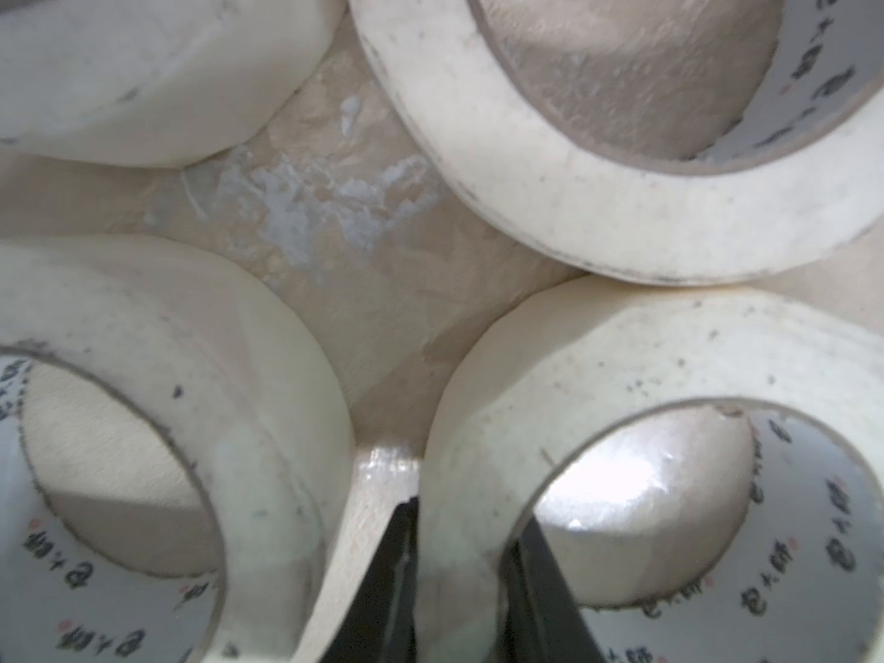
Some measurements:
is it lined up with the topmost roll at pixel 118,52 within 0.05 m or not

nope

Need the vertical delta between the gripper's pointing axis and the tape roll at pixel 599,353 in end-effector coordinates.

0.046 m up

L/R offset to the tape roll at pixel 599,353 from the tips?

0.024 m to the right

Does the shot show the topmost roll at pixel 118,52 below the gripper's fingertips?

nope

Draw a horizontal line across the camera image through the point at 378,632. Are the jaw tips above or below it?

above

